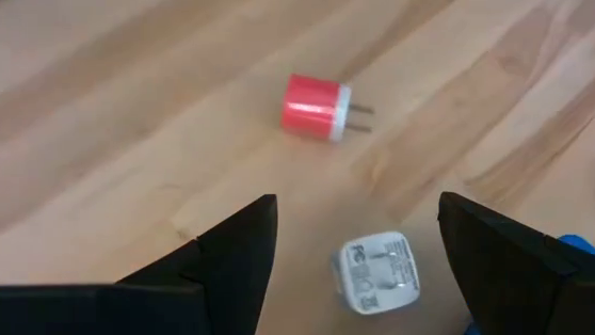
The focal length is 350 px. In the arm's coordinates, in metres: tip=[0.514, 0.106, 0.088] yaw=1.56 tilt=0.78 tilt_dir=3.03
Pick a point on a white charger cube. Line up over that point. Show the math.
White charger cube: pixel (373, 262)
Spot straight below the gripper: (344, 239)
Gap right in the image ≈ 0.013 m
Gap up in the image ≈ -0.010 m
Image right, in the arm's axes = (cos(yaw), sin(yaw)) = (cos(1.56), sin(1.56)) = (0.011, 1.000)
Image up, in the arm's axes = (-sin(yaw), cos(yaw)) = (-1.000, 0.011)
Move = gap right * image right + gap up * image up = 0.013 * (0.011, 1.000) + (-0.010) * (-1.000, 0.011) = (0.010, 0.013) m
Goal = tip + move = (0.514, 0.106) + (0.010, 0.013) = (0.524, 0.119) m
Distance to move = sqrt(0.010^2 + 0.013^2) = 0.016 m
Already lined up (within 0.02 m)? 0.016 < 0.02, so yes
